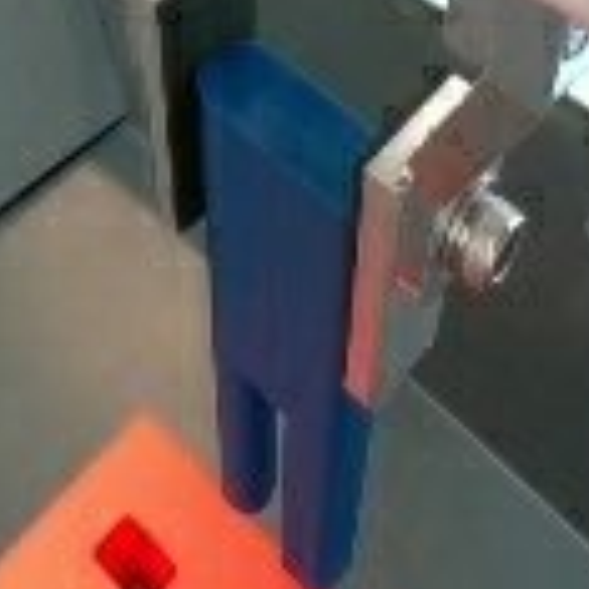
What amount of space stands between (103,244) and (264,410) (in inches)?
14.33

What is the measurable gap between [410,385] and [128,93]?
266mm

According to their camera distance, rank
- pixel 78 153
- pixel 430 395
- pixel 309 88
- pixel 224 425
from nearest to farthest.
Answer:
1. pixel 309 88
2. pixel 224 425
3. pixel 430 395
4. pixel 78 153

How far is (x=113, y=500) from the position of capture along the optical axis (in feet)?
1.209

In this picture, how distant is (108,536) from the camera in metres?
0.361

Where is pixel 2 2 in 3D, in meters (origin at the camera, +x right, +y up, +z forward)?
(-0.199, 0.148, 0.543)

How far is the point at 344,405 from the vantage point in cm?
14.9

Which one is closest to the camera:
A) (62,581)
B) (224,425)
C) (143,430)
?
(224,425)

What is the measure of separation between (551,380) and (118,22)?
350 mm

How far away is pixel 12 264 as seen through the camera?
0.509 m

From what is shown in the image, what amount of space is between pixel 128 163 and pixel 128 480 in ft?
0.788

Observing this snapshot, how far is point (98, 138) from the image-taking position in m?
0.581

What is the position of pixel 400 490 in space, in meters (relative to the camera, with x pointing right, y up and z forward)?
(0.060, -0.084, 0.444)

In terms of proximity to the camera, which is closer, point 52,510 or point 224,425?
point 224,425

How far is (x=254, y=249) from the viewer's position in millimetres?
145

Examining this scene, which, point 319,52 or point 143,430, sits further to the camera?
point 319,52

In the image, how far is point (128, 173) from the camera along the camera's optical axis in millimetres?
564

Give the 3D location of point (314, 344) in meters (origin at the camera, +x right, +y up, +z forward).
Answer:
(0.003, -0.007, 0.142)

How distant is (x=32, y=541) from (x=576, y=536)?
29.2 centimetres

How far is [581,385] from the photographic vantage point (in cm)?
40.2

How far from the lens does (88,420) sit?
0.451 metres

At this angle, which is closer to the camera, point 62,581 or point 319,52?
point 62,581

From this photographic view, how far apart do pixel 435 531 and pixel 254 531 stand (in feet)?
0.388
